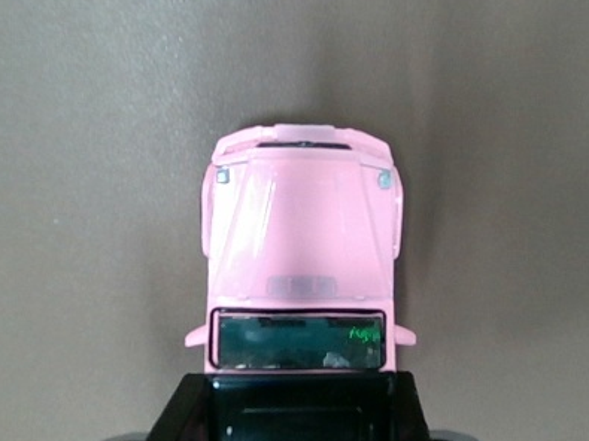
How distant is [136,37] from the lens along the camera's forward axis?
0.155 metres

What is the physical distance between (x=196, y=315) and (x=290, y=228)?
5.6cm

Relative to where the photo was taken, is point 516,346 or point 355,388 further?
point 516,346

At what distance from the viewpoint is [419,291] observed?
0.174 meters

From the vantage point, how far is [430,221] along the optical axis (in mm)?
168

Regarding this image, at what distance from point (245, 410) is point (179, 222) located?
0.196 ft

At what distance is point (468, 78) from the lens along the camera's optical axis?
156 millimetres

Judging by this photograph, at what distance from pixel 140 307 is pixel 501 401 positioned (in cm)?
11.7

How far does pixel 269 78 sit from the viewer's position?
158 mm

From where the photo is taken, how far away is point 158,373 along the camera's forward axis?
18.3 cm

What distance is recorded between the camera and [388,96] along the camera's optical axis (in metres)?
0.158

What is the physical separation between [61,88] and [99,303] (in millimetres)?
63

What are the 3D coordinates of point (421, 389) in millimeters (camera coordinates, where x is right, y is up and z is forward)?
(40, -53, 183)

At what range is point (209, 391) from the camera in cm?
13.5

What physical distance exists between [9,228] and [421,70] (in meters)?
0.125

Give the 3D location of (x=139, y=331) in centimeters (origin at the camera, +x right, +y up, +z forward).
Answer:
(-4.6, -3.3, 18.0)

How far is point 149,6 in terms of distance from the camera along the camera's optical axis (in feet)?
0.502

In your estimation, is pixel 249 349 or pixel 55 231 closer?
pixel 249 349

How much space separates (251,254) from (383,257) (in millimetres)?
32

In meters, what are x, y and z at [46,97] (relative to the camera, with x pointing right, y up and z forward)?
(-0.068, 0.034, 0.160)

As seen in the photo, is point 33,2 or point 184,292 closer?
point 33,2
